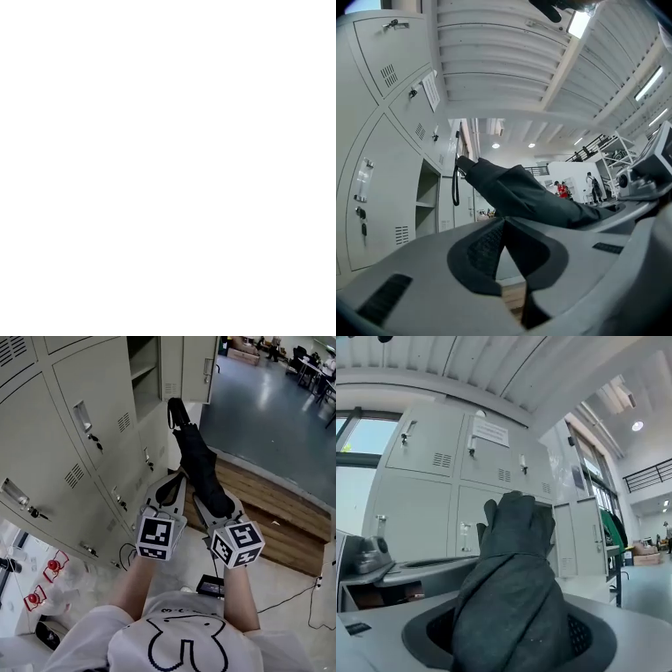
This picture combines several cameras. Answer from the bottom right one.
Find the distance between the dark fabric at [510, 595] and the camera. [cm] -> About 6 centimeters.
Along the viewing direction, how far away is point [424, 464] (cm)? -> It's 46 centimeters away.
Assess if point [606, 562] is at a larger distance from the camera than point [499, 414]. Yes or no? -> No
